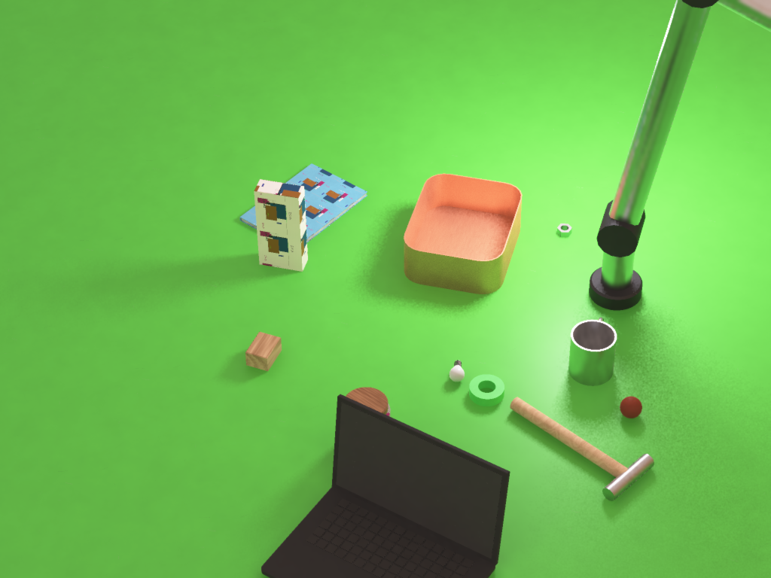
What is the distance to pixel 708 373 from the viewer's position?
137.81 inches

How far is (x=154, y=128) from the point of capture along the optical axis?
407.0 centimetres

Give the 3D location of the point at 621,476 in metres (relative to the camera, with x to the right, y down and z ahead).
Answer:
(0.406, 0.322, 3.281)

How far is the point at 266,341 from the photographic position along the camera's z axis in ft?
11.57

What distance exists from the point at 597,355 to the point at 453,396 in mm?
271

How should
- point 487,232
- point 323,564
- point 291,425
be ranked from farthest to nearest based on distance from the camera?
1. point 487,232
2. point 291,425
3. point 323,564

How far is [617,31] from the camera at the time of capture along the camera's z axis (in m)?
4.32

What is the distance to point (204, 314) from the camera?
143.05 inches

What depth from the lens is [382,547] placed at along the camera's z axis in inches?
125.47

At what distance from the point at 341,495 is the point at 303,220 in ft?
2.05

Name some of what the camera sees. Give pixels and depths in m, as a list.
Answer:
- nut [564,230]: 3.784 m

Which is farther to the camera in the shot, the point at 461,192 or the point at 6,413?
the point at 461,192

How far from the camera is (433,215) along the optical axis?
3840mm

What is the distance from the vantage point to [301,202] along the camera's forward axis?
3625 millimetres

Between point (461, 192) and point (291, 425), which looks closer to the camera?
point (291, 425)

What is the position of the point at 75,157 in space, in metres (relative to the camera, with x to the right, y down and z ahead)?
(-0.650, -0.276, 3.998)

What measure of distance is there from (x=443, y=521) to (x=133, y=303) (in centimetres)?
83.6

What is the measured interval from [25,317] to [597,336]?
1.08 m
